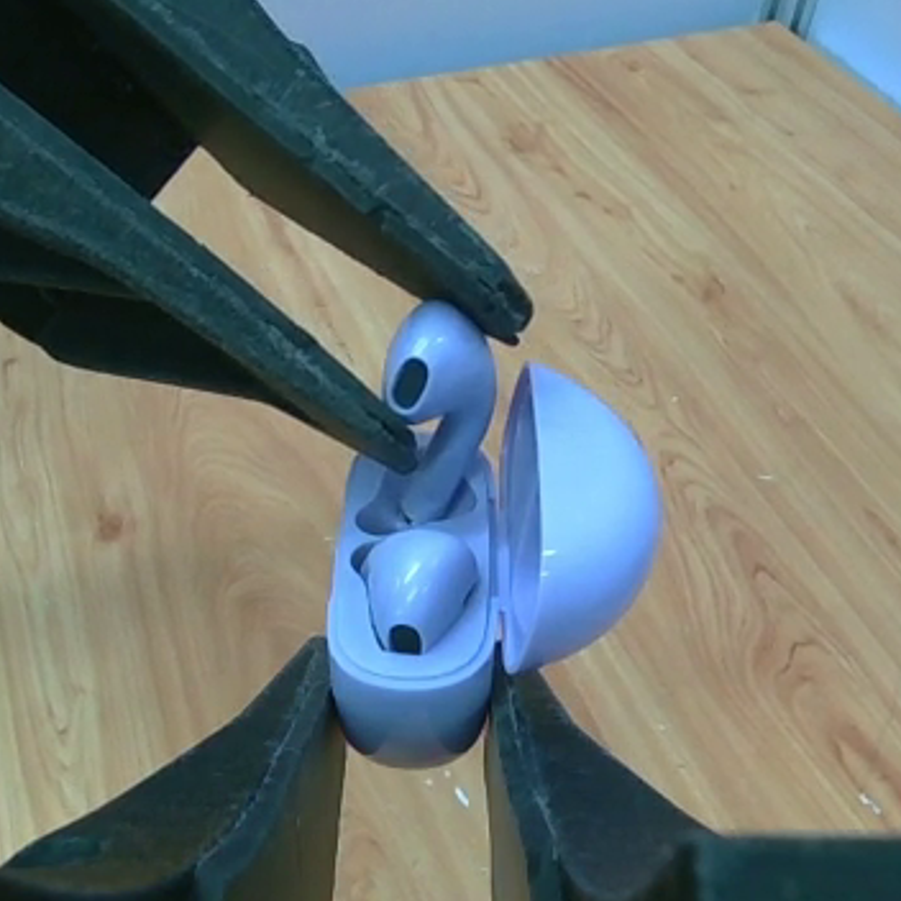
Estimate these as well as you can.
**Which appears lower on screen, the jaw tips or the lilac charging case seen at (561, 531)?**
The jaw tips.

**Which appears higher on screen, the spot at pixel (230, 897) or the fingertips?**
The fingertips.

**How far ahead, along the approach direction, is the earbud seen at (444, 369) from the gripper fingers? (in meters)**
0.010

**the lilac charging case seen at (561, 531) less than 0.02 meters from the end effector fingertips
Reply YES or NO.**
NO.

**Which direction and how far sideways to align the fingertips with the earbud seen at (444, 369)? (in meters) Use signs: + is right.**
0.004

